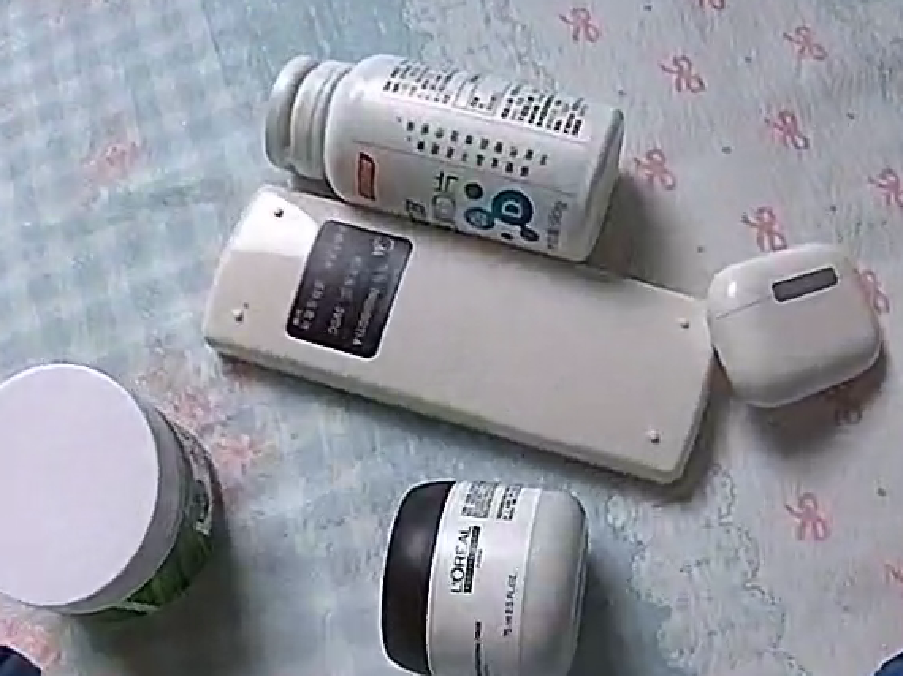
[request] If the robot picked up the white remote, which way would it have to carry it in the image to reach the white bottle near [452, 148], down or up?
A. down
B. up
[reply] B. up
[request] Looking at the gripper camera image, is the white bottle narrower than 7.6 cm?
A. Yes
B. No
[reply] A. Yes
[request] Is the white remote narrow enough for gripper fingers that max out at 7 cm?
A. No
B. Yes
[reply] B. Yes
